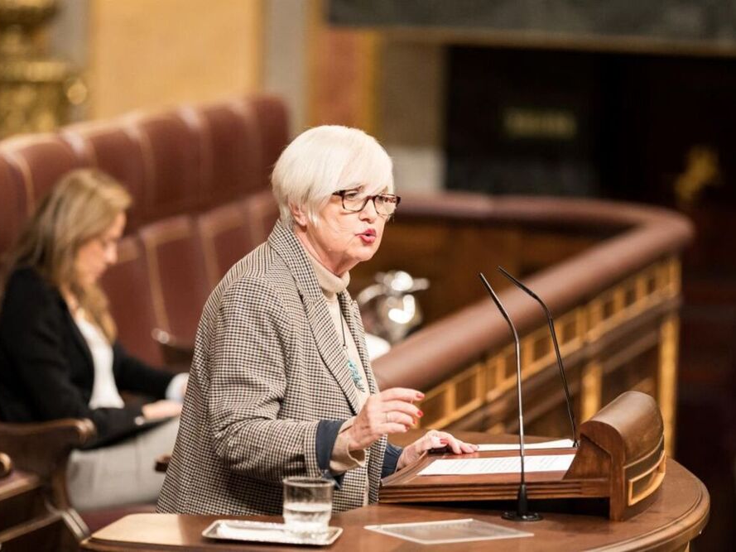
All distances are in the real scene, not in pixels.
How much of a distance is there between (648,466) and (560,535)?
0.36 metres

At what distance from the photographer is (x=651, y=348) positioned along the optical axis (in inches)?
490

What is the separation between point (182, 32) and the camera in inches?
664

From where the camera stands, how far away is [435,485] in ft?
14.9

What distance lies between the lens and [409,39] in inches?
661

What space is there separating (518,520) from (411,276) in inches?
394

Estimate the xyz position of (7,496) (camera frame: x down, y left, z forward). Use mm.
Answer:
(539, 882, 7558)

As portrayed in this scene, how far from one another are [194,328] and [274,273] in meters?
6.73

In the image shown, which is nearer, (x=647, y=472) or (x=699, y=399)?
(x=647, y=472)

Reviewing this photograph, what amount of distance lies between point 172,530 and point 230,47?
12.6 m

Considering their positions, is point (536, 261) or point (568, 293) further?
point (536, 261)

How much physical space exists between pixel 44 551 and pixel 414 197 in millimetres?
7053

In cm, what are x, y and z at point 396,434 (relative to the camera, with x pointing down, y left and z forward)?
(28, -5, 547)

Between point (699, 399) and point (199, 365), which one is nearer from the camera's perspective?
point (199, 365)

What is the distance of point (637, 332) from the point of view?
12013 mm

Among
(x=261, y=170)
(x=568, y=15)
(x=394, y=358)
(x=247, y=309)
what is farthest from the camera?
(x=568, y=15)

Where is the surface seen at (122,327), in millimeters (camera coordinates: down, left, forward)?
(168, 804, 10129)

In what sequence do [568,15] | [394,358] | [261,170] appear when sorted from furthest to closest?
[568,15] > [261,170] > [394,358]

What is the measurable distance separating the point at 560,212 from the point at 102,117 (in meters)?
3.73

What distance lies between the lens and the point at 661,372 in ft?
40.9

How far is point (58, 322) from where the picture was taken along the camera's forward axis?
814 cm

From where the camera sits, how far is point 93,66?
16961 millimetres

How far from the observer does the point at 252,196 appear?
13.1 m
